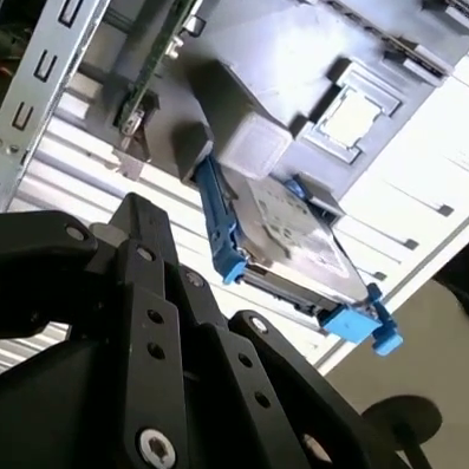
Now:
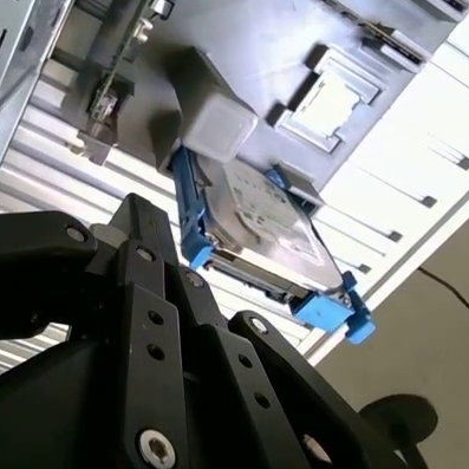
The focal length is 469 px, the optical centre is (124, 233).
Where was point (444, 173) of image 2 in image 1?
[461, 182]
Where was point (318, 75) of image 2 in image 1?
[340, 87]
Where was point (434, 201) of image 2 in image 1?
[450, 210]
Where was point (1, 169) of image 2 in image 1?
[25, 180]
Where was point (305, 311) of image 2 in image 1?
[333, 323]
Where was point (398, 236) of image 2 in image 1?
[414, 244]
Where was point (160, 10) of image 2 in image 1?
[191, 27]
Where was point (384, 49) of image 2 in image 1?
[406, 62]
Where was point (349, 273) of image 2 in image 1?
[373, 285]
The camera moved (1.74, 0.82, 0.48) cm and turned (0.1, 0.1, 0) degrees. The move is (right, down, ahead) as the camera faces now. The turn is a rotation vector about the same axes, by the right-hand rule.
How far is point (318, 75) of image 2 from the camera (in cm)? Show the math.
In image 1: (340, 87)
Lens distortion: small
Corrected for the turn = (340, 87) rotated by (-0.1, -0.1, 0) degrees = (339, 88)
Shift in x = 339 - 318 = 21 px
Pixels from centre = 339 - 124 = 215 px
Depth = (focal length · move right - pixels from centre · move ahead) / shift = (469 · 1.74 - 215 · 0.48) / 21 = (816.06 - 103.2) / 21 = 712.86 / 21 = 33.9 cm
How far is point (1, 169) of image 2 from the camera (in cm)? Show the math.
In image 1: (25, 180)
Lens distortion: small
Corrected for the turn = (25, 180) rotated by (-0.1, -0.1, 0) degrees = (24, 181)
Shift in x = 24 - 1 = 23 px
Pixels from centre = 24 - 124 = -100 px
Depth = (focal length · move right - pixels from centre · move ahead) / shift = (469 · 1.74 - (-100) · 0.48) / 23 = (816.06 - (-48)) / 23 = 864.06 / 23 = 37.6 cm
